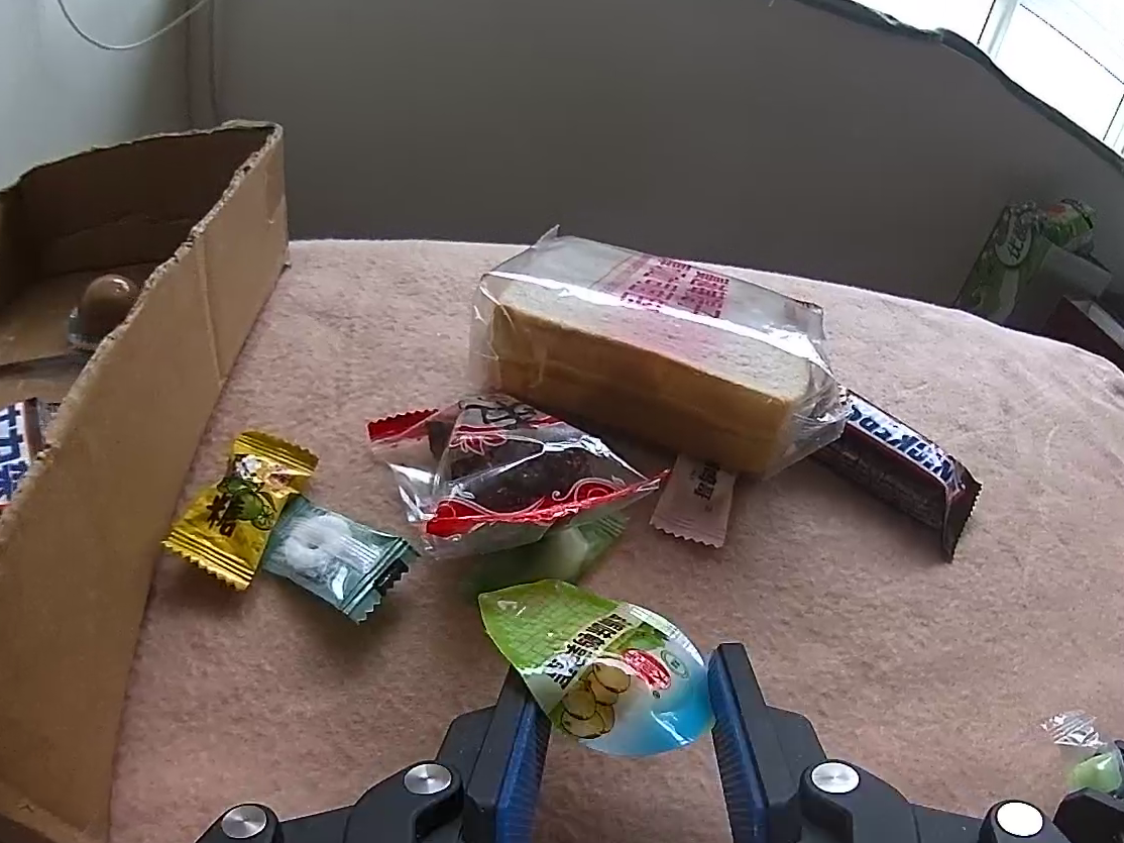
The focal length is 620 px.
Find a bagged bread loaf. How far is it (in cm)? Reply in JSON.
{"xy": [701, 360], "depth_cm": 17.9}
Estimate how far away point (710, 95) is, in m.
0.59
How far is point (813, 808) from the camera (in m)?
0.07
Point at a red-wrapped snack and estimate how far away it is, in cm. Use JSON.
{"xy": [488, 470], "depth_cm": 13.4}
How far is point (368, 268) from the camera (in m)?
0.24
